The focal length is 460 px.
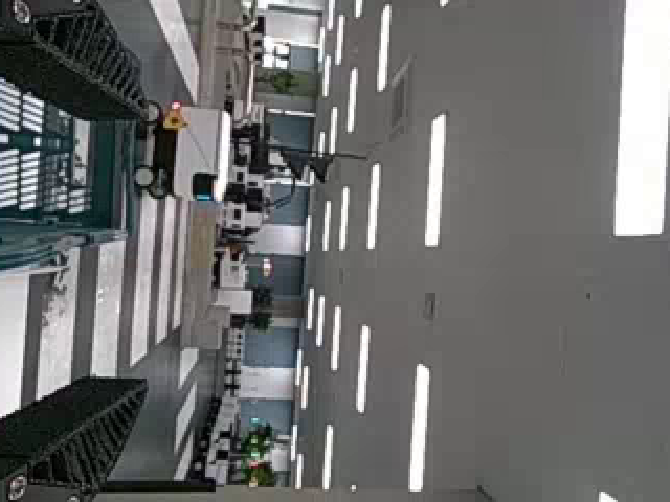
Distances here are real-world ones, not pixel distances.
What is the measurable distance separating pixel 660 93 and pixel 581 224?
2.326 feet

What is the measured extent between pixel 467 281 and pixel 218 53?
202.71 inches

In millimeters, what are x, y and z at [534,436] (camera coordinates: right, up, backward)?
(1148, -1069, -2652)

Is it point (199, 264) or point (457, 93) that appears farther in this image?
point (199, 264)

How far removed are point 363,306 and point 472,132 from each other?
3.732 meters

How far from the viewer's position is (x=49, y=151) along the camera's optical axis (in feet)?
1.602

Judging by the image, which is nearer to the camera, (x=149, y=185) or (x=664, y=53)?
(x=664, y=53)

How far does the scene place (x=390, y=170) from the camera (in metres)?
6.103

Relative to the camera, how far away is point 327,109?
11.744 metres

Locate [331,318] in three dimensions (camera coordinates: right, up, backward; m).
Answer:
(-0.074, -1.410, -9.434)

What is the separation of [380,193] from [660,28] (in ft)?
15.284

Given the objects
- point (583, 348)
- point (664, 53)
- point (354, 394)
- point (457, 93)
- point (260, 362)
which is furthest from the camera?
point (260, 362)

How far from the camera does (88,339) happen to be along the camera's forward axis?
2827mm

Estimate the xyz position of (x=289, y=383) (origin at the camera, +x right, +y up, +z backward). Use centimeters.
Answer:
(-135.4, -397.3, -1352.6)

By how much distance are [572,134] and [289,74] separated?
11.669 metres

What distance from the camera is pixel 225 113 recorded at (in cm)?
363.5

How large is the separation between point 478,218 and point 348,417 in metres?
4.839

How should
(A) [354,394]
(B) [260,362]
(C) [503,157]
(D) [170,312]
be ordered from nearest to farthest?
(C) [503,157], (D) [170,312], (A) [354,394], (B) [260,362]

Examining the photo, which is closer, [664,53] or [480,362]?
[664,53]

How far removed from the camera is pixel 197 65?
6.084 meters

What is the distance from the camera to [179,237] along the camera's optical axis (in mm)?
5577

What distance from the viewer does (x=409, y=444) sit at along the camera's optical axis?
4614mm

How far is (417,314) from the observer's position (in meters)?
4.697
